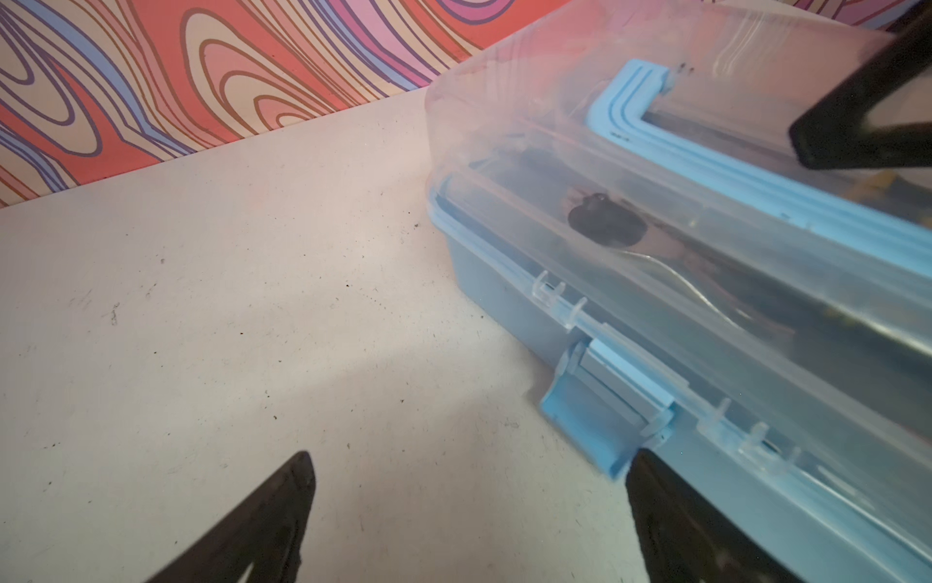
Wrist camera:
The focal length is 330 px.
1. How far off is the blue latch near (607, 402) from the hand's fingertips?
Around 2.8 inches
